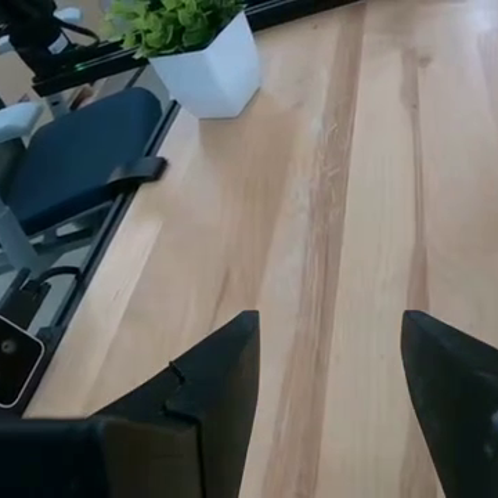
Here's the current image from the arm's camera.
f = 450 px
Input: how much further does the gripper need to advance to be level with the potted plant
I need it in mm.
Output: The remaining forward travel before the fingers are even with the potted plant is 277 mm.
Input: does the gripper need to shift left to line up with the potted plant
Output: Yes
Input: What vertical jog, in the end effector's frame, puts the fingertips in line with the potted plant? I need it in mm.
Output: The gripper's vertical error to the potted plant, expressed in its own frame, is 92 mm up.
